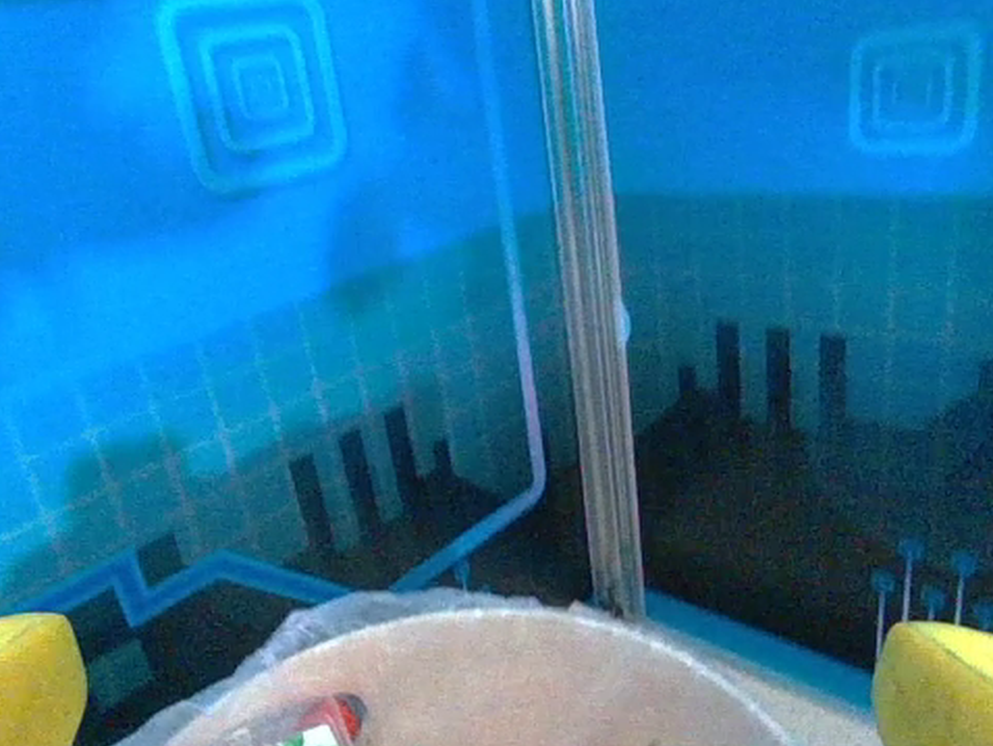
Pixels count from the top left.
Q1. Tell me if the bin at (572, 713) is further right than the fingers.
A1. Yep

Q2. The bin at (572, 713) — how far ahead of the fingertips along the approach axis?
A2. 186 millimeters

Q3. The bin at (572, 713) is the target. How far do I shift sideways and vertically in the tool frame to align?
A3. 45 millimeters to the right and 233 millimeters down

